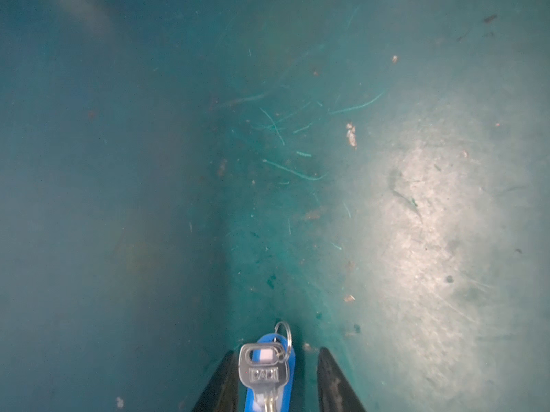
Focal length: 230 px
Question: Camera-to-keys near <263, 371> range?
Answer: It's roughly 10.0 cm from the lens.

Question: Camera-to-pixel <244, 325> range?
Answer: It's roughly 11.7 cm from the lens.

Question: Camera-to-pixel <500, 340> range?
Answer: It's roughly 9.7 cm from the lens.

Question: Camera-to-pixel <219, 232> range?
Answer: It's roughly 12.8 cm from the lens.

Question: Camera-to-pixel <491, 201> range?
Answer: It's roughly 10.8 cm from the lens.

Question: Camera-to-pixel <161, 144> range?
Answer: It's roughly 14.2 cm from the lens.

